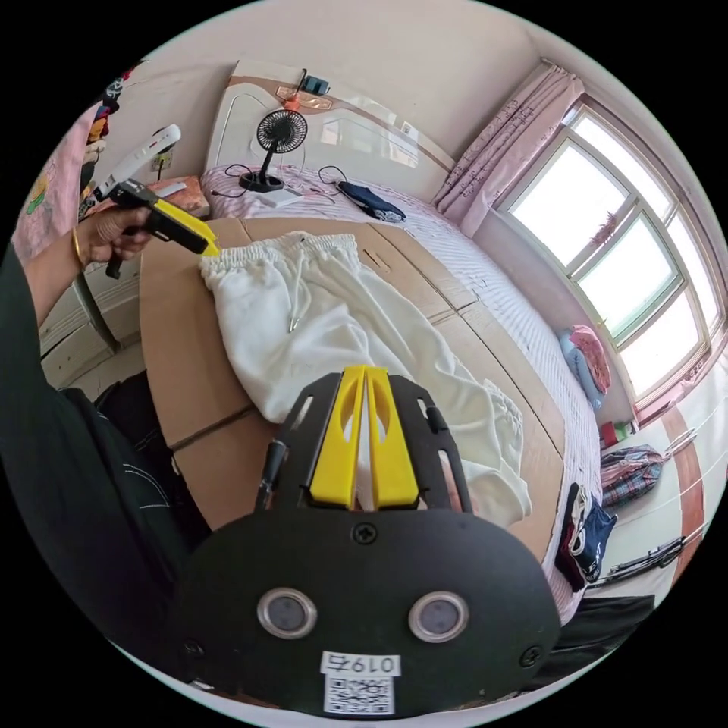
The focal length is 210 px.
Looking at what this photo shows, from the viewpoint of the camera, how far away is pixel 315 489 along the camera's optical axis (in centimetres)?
6.0

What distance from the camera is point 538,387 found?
2.307 ft

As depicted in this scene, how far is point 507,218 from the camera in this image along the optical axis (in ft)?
5.57

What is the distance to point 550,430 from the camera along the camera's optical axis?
592 millimetres

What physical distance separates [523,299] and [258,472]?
2213 mm

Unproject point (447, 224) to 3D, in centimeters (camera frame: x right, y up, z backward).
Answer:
(76.6, 132.0, -161.4)

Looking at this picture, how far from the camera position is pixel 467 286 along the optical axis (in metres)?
0.95

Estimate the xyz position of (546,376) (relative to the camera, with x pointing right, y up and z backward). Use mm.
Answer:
(968, -44, -888)

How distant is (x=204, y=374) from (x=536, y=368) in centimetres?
124.7

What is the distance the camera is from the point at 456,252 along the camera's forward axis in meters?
1.23

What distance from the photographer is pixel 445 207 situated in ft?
5.75

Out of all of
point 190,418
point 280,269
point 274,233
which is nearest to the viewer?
point 190,418

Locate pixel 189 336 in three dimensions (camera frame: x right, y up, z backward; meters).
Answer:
(-0.273, 0.049, -0.261)

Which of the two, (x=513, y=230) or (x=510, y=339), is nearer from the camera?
(x=510, y=339)

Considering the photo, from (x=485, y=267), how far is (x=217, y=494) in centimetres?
193.8

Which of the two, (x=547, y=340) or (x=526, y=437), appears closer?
(x=526, y=437)

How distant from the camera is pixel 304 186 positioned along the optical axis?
756 millimetres

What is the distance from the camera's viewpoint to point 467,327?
632 millimetres

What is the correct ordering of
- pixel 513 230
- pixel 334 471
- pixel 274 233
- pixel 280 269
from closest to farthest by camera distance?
pixel 334 471
pixel 280 269
pixel 274 233
pixel 513 230

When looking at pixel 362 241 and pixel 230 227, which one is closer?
pixel 230 227

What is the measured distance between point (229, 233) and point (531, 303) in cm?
247.2

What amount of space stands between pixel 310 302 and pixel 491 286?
1302 mm

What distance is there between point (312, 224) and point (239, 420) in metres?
0.62
